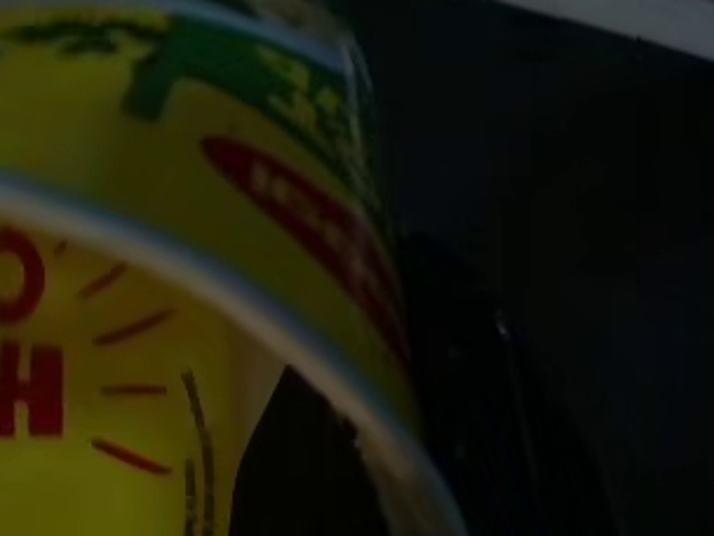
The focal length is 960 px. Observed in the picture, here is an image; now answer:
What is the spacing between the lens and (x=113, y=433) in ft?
0.379

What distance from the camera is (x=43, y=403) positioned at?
0.373 ft

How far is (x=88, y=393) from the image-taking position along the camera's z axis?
0.380ft

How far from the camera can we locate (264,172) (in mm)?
67

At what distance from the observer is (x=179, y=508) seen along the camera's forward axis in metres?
0.115

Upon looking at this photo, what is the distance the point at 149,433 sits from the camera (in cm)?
11.6

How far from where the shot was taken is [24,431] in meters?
0.112

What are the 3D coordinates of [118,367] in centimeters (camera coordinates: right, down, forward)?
(-2.9, 1.2, 11.7)

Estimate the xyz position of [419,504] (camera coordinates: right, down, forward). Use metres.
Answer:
(0.004, 0.015, 0.064)

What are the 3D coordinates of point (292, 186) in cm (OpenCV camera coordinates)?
(-0.5, -0.6, 6.8)

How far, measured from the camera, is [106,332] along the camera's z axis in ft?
0.384

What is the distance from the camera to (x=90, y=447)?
114mm
